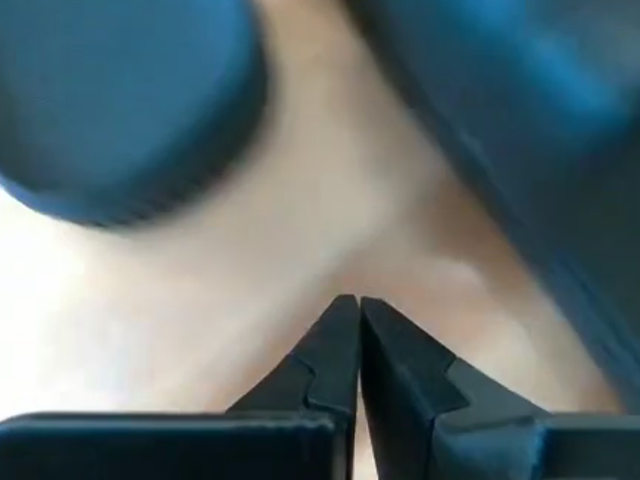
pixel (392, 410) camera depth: 3.0 inches
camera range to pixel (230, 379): 5.3 inches
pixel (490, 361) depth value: 5.3 inches
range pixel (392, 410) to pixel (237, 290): 2.8 inches
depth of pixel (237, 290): 5.4 inches
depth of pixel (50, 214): 5.4 inches
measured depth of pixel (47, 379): 5.3 inches
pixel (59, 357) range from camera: 5.3 inches
